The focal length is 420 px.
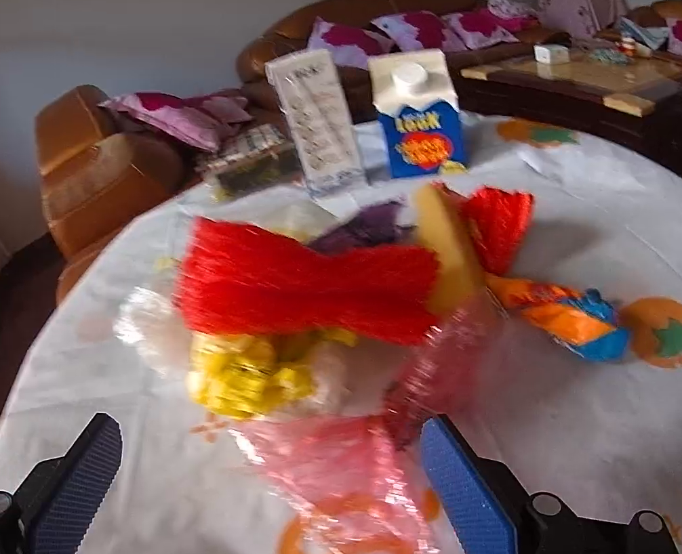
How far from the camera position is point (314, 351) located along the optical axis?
174 mm

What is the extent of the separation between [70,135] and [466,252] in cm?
144.5

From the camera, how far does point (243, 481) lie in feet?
0.549

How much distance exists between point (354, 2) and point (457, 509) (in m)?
2.977

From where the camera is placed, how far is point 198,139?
138.9 centimetres

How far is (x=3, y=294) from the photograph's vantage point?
1882 mm

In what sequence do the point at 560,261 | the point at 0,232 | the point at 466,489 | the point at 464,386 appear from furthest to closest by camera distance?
1. the point at 0,232
2. the point at 560,261
3. the point at 464,386
4. the point at 466,489

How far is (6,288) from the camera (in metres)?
1.927

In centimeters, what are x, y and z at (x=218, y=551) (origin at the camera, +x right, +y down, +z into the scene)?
(-4.5, 11.1, 13.7)

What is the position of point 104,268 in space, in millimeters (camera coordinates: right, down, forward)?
(-224, -11, 355)

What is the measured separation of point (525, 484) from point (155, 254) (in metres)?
0.338

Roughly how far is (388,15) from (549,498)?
2.949 meters

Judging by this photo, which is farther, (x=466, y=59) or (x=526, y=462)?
(x=466, y=59)

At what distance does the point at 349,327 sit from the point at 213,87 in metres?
2.722

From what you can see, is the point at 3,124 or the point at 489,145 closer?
the point at 489,145

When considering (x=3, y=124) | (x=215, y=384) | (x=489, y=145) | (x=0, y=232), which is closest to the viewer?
(x=215, y=384)

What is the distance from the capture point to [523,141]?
0.380 m

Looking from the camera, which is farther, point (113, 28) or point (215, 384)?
point (113, 28)

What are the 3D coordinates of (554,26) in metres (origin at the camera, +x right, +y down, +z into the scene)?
(2.020, -2.255, 2.922)

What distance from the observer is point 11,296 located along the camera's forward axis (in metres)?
1.884

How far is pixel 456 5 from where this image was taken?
8.440 feet

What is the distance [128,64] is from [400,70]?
2487 millimetres

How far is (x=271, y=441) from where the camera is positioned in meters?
0.144
